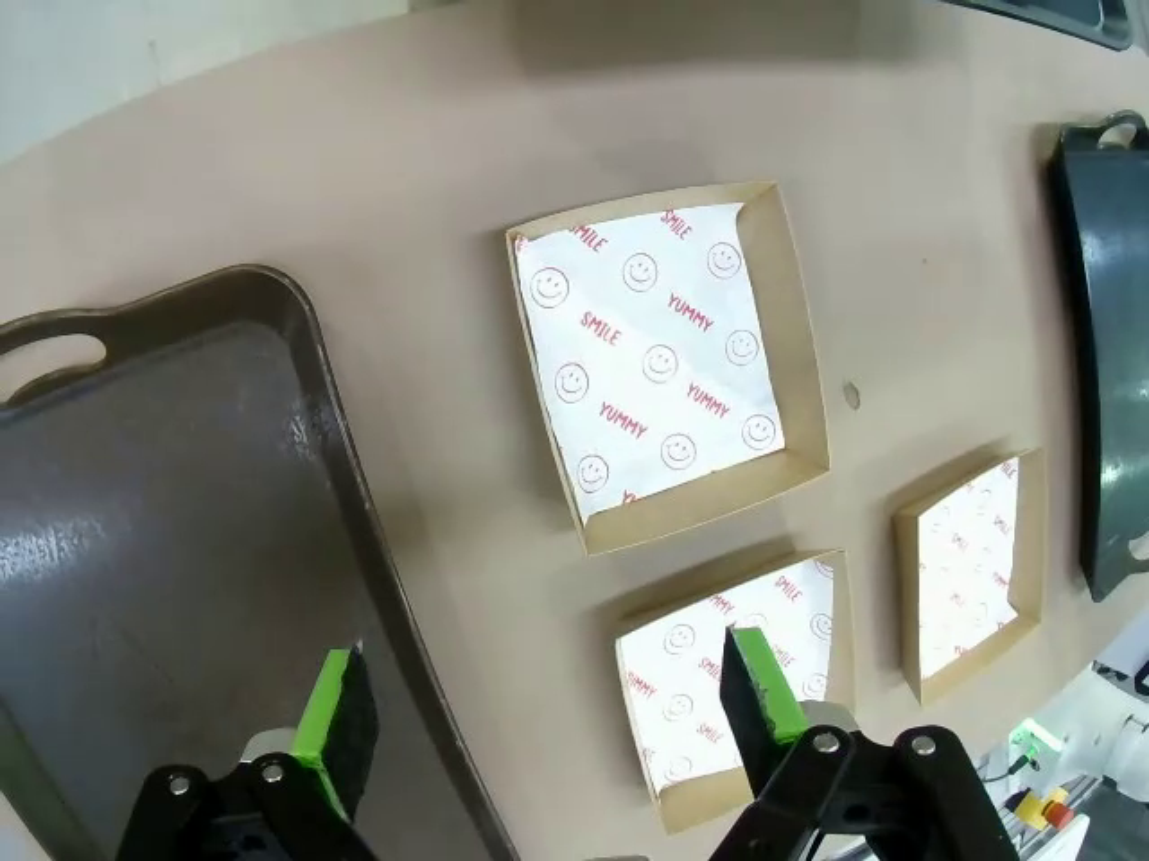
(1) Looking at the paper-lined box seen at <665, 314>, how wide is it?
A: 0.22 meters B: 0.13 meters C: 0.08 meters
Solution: B
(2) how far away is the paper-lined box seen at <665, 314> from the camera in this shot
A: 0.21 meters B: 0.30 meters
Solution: B
